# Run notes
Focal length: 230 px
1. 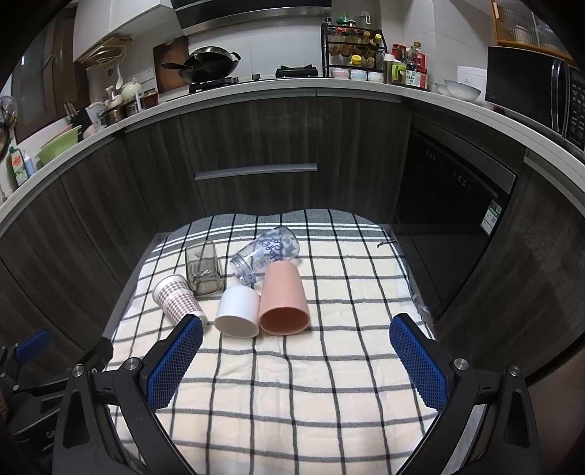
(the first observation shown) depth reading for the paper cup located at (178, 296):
0.321 metres
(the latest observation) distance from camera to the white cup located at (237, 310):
0.297 metres
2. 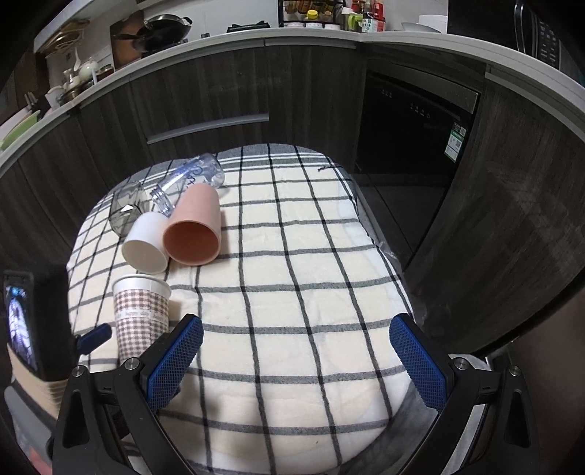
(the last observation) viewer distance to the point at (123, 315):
0.161 metres
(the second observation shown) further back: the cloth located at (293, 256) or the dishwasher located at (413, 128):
the dishwasher
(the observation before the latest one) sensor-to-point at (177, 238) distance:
0.529 metres
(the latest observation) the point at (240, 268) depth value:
0.272 metres
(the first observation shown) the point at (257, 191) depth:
1.049 metres
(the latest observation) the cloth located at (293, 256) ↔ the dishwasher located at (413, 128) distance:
0.532 metres
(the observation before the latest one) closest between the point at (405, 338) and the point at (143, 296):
the point at (405, 338)
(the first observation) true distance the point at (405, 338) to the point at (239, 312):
0.246 metres
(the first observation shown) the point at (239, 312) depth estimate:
0.296 metres
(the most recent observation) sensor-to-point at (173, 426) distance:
0.146 metres
